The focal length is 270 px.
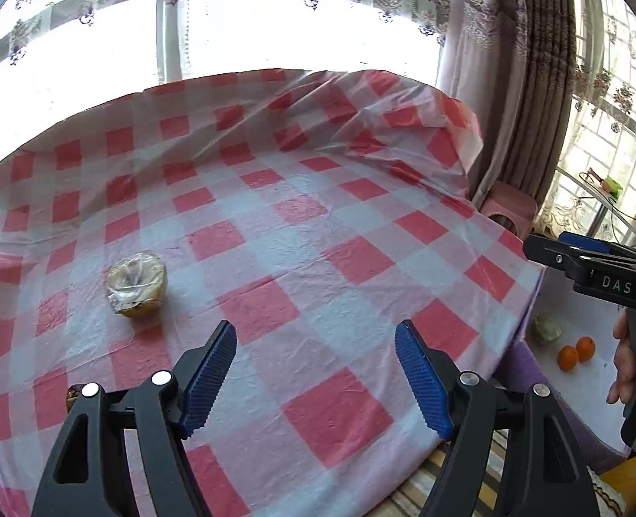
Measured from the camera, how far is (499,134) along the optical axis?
0.815m

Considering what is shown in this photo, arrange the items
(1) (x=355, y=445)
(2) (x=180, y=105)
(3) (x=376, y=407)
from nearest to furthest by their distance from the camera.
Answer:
(1) (x=355, y=445)
(3) (x=376, y=407)
(2) (x=180, y=105)

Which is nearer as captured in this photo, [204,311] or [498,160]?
[204,311]

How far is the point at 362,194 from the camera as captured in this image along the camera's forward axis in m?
0.374

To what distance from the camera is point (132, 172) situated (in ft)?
1.190

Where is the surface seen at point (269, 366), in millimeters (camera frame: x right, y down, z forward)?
(-35, 78, 181)

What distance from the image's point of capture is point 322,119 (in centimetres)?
47.4

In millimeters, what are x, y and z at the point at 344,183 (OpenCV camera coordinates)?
(41, -115, 397)

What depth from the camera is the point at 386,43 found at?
0.655 metres

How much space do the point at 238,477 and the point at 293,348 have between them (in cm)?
10.5

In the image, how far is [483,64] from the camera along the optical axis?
64.8cm

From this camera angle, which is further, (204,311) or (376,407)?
(204,311)

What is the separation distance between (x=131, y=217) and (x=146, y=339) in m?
0.221

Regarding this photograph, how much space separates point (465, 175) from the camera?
0.352 meters

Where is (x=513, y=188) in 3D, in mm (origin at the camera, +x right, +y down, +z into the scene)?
(987, -354, 1056)

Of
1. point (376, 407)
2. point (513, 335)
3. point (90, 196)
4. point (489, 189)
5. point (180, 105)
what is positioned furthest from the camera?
point (489, 189)

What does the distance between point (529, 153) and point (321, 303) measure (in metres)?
1.580

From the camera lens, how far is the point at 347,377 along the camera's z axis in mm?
178

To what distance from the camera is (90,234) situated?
0.284m

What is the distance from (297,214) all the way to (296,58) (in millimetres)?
526

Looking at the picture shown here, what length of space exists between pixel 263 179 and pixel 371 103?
0.783ft

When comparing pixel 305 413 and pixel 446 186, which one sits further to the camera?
pixel 446 186

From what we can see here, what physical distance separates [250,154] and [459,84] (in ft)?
2.924
